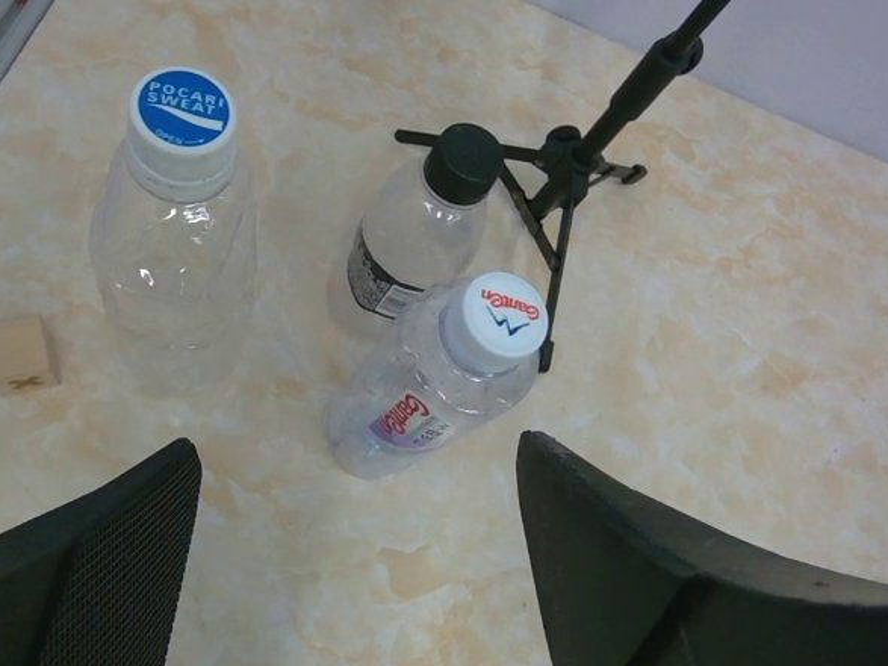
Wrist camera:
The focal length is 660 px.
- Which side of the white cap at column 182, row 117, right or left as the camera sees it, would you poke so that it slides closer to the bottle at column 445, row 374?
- left
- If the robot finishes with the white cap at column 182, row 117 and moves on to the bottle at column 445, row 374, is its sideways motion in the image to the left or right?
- right
